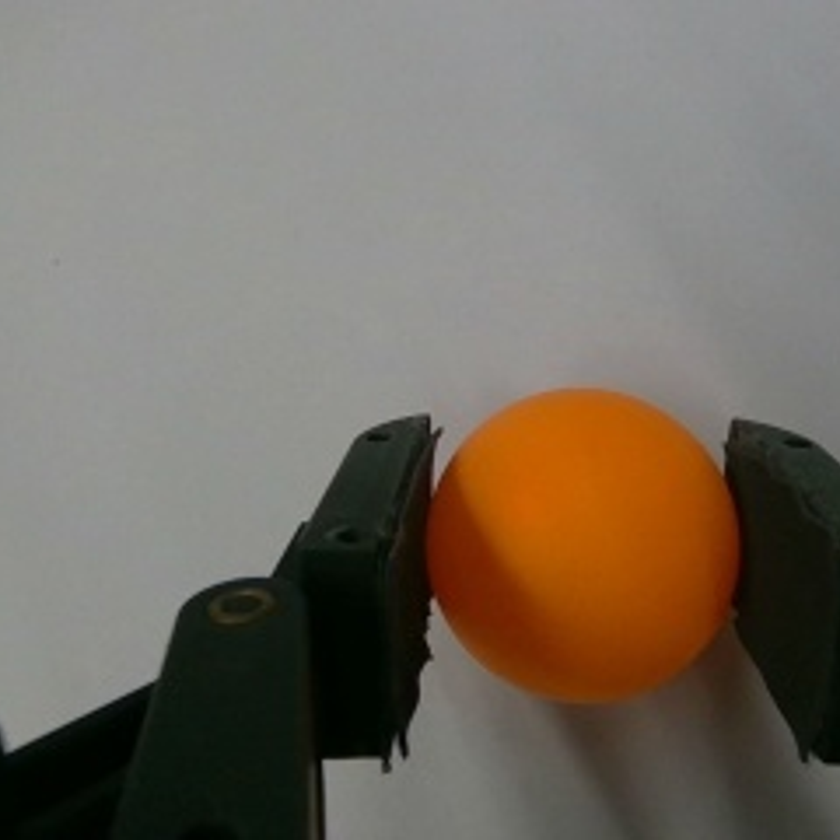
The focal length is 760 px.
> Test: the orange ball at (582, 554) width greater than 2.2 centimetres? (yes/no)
yes
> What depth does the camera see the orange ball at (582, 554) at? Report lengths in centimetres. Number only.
8
